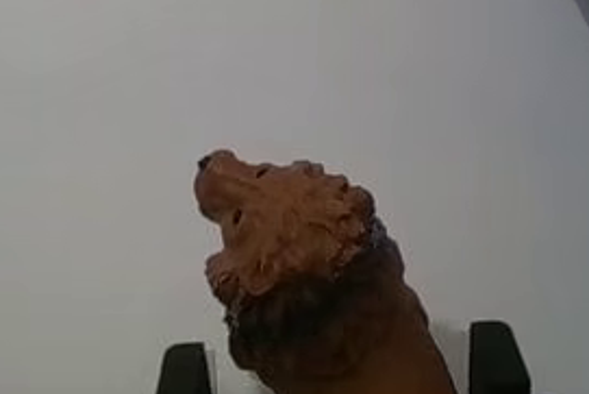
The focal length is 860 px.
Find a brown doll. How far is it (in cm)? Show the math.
Location: (324, 321)
Edges: (273, 391), (426, 325)
Span in pixels = sqrt((426 - 273)^2 + (391 - 325)^2) = 167 px
Real span: about 2.7 cm
Depth = focal length * real span / span in pixels = 860 * 2.7 / 167 = 13.9 cm
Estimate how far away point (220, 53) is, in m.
0.22
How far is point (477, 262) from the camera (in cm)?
19.6
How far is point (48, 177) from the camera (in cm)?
20.3
